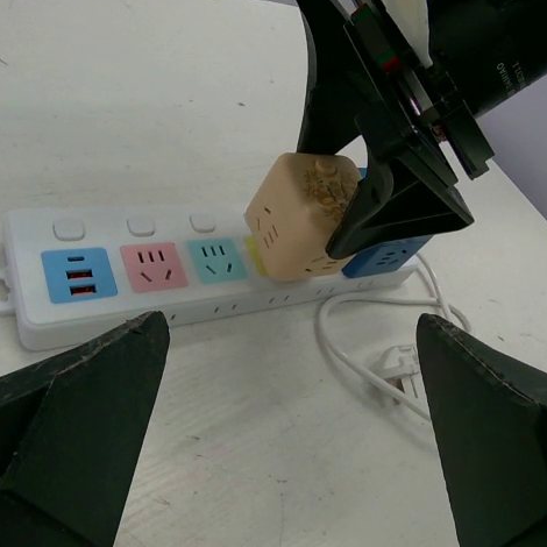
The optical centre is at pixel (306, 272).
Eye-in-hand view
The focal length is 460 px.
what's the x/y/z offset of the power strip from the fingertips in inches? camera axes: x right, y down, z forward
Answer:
-4.6, -0.7, 4.3
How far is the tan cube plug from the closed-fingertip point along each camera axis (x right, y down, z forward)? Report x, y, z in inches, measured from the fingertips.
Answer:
0.0, -2.0, 3.9
